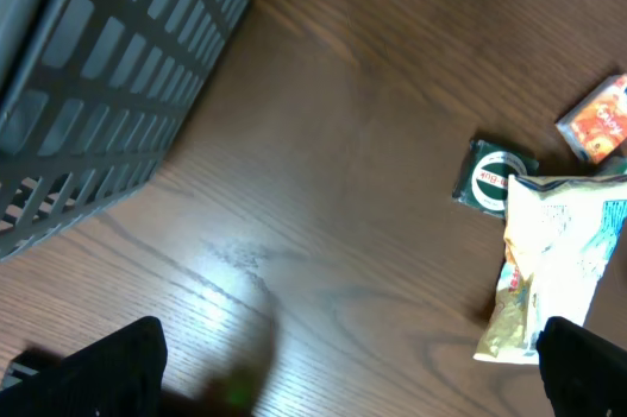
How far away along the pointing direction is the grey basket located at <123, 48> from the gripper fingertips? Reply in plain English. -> The grey basket located at <123, 48> is 116 millimeters ahead.
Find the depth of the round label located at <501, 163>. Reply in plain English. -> 361 millimeters from the camera.
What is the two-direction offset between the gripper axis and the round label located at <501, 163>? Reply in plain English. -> The sideways and vertical offset from the gripper's axis to the round label located at <501, 163> is 143 millimeters to the right and 52 millimeters down.
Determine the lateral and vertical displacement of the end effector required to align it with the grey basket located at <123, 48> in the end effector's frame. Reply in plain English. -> Aligning the claw with the grey basket located at <123, 48> in the gripper's frame takes 102 millimeters to the left and 59 millimeters up.
